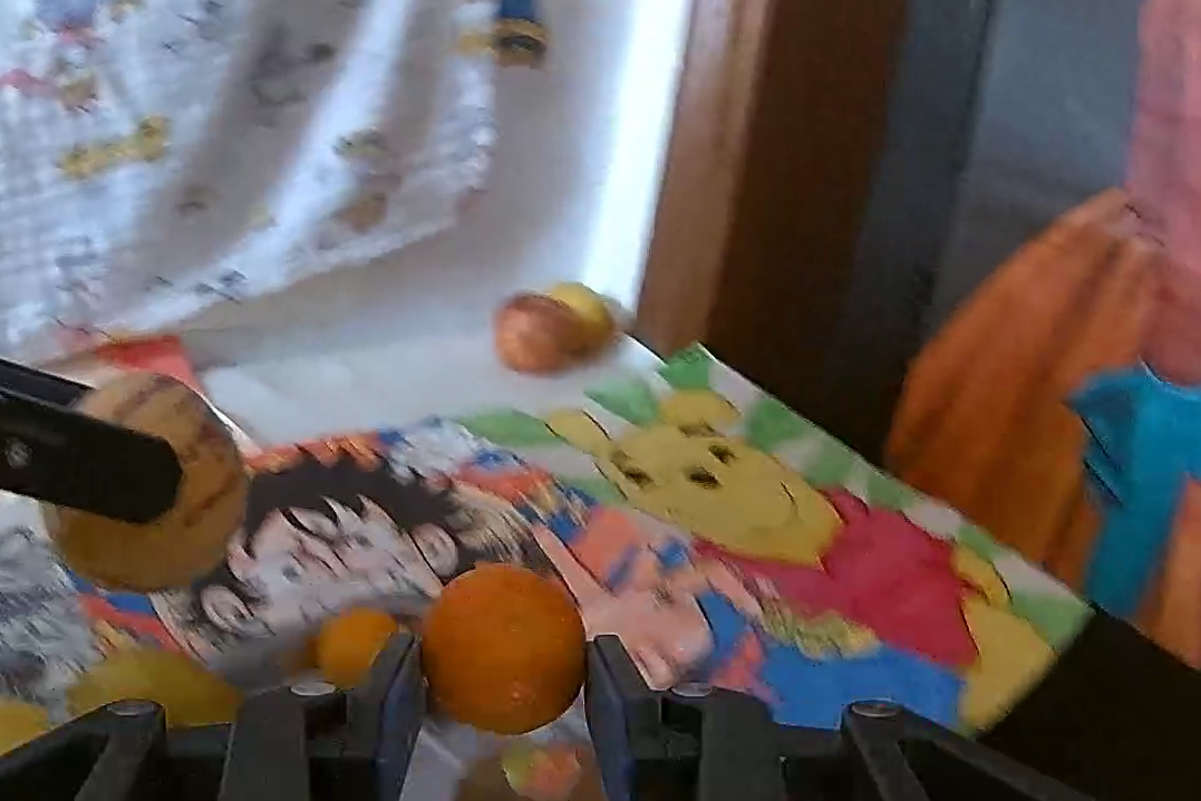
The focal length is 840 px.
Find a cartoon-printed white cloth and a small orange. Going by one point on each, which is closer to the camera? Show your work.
Cartoon-printed white cloth: at (76, 16), depth ≈ 37.3 cm
Small orange: at (503, 645), depth ≈ 13.9 cm
Comparison: 13.9 < 37.3
Closer: small orange
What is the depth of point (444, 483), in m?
0.47
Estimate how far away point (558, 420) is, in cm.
56.9
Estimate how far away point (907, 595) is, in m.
0.43
